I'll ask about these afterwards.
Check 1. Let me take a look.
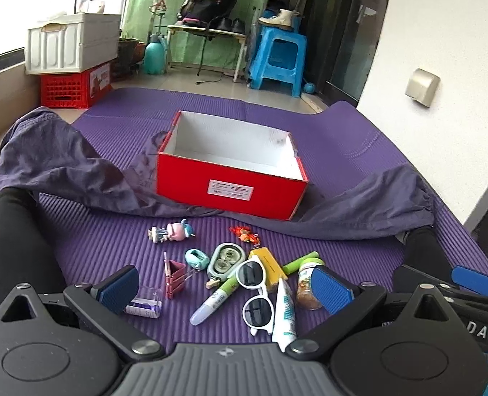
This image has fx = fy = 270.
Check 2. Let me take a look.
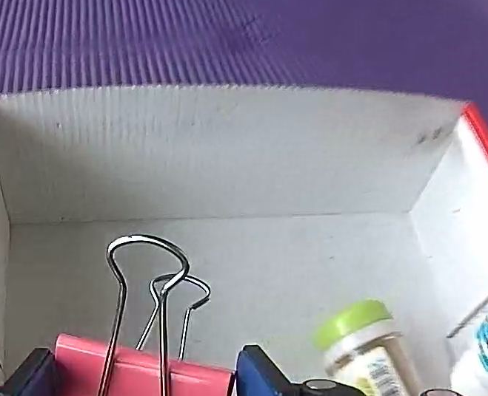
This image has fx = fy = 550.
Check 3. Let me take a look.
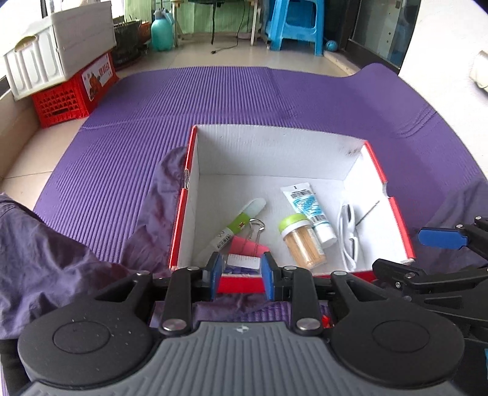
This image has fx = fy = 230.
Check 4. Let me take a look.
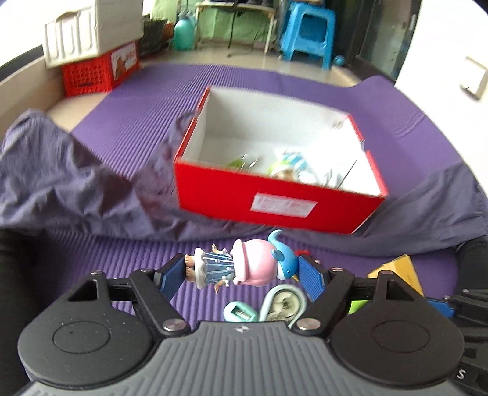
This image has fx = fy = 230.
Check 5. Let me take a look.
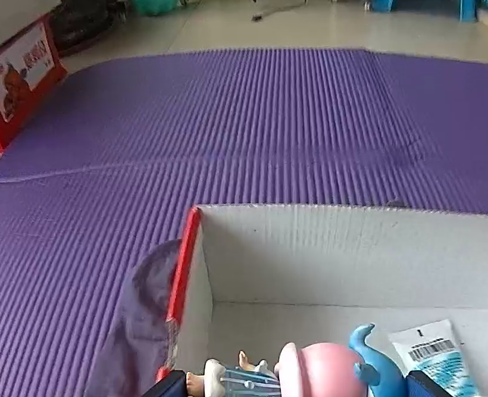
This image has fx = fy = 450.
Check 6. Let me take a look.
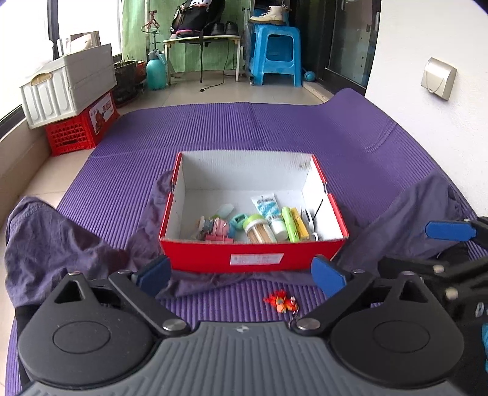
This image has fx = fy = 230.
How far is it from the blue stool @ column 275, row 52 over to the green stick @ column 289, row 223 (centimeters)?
135.7 centimeters
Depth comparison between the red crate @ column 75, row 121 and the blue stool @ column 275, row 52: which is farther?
The blue stool
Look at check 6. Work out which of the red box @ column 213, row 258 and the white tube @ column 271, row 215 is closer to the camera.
The red box
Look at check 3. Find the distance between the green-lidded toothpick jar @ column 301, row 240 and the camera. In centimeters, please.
29.1 centimeters
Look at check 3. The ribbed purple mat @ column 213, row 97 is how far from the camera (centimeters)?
62.5 centimeters
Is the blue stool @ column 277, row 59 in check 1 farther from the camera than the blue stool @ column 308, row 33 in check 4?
Yes
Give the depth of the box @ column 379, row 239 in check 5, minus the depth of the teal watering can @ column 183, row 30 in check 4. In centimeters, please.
-78.7 centimeters
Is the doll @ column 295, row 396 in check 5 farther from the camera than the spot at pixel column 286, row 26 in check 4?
No
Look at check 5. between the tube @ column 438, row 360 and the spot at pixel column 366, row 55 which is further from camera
The spot at pixel column 366, row 55
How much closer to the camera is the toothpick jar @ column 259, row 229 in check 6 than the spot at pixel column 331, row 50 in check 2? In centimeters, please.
16.9 centimeters
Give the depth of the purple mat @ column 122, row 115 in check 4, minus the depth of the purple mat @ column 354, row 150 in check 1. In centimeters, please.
-44.9 centimeters
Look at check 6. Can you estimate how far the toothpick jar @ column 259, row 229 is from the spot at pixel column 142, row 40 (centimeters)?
165.4 centimeters
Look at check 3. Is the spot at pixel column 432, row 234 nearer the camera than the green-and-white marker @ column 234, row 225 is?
Yes
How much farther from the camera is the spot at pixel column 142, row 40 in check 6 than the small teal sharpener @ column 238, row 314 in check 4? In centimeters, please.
99.5 centimeters
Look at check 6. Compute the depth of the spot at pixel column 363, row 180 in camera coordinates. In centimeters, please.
59.7 centimeters
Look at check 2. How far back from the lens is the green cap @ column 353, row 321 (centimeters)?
28.1 centimeters
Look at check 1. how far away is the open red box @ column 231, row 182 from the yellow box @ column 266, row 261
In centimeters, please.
15.6 centimeters
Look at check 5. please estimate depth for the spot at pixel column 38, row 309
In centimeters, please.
38.8 centimeters
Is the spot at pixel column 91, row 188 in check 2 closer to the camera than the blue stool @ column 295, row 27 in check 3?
Yes
